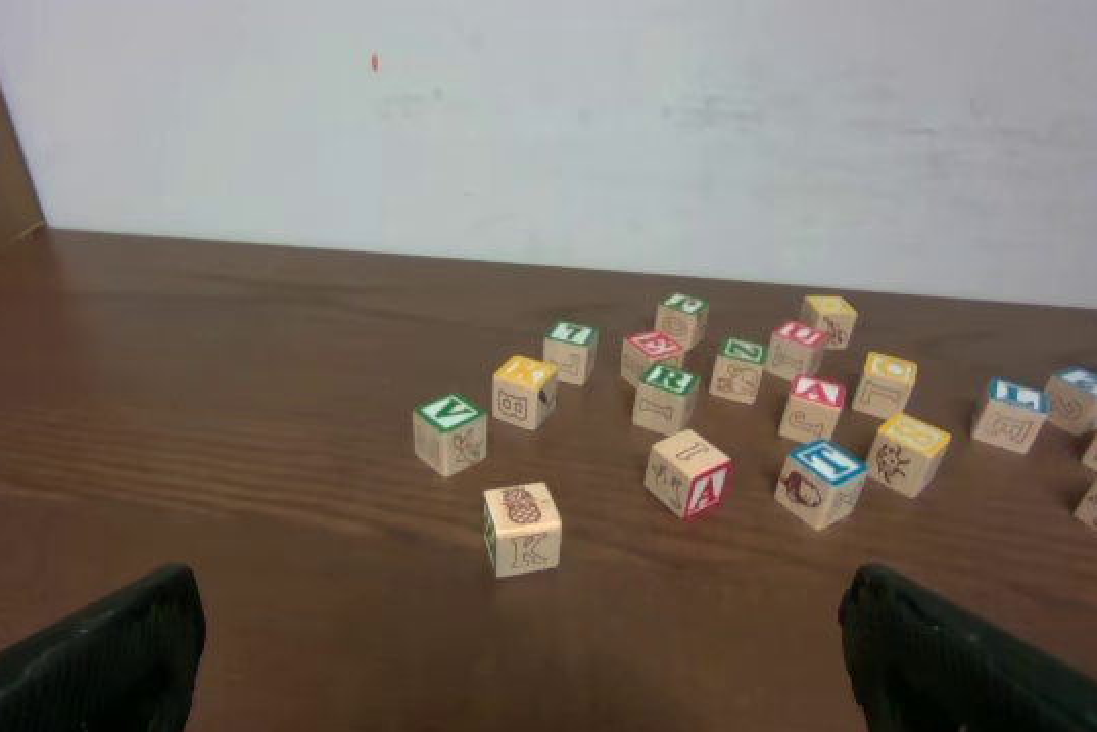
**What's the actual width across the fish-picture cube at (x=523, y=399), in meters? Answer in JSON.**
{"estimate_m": 0.037}

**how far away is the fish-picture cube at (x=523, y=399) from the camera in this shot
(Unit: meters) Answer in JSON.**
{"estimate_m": 0.391}

